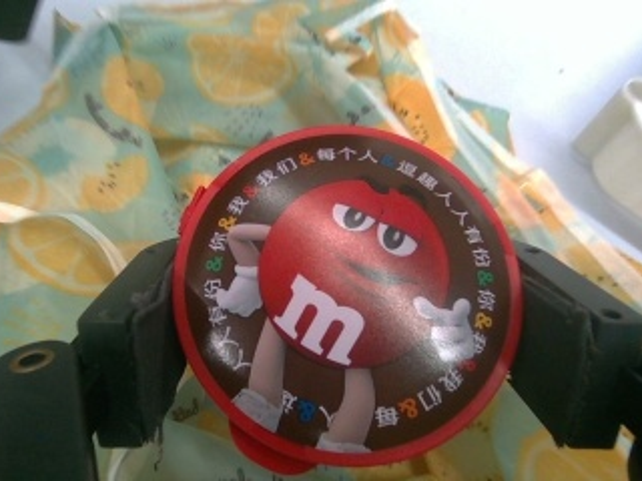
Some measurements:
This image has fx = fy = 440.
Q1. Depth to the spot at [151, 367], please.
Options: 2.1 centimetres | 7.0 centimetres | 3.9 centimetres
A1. 7.0 centimetres

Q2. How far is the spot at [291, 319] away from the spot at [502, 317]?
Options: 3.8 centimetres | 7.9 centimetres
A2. 3.8 centimetres

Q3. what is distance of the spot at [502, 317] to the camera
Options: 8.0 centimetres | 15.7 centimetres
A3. 8.0 centimetres

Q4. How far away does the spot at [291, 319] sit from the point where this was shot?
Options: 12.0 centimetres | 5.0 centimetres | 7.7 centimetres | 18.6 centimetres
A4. 7.7 centimetres

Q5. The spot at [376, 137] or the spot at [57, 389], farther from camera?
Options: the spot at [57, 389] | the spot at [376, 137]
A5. the spot at [376, 137]

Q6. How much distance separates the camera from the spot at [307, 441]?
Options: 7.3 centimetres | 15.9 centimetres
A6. 7.3 centimetres

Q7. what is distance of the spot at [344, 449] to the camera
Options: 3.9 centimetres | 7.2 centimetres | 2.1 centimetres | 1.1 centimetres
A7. 7.2 centimetres

